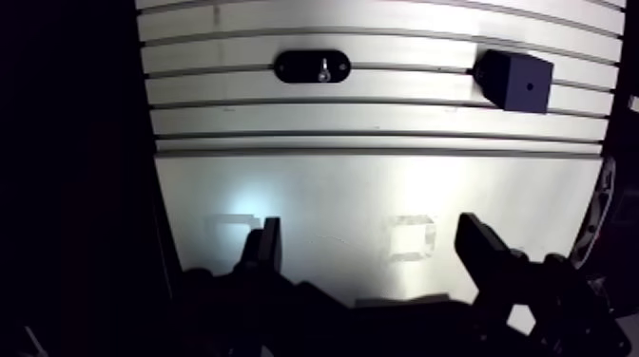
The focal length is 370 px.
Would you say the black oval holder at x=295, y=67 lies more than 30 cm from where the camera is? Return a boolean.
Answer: True
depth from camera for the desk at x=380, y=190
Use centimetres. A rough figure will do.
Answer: Around 56 cm.
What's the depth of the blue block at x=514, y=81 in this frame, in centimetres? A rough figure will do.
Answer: Around 41 cm.
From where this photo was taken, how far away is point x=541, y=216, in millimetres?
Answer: Around 576 mm.
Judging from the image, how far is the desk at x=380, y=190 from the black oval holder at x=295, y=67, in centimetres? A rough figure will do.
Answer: Around 23 cm.
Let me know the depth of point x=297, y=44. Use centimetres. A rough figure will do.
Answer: Around 47 cm.
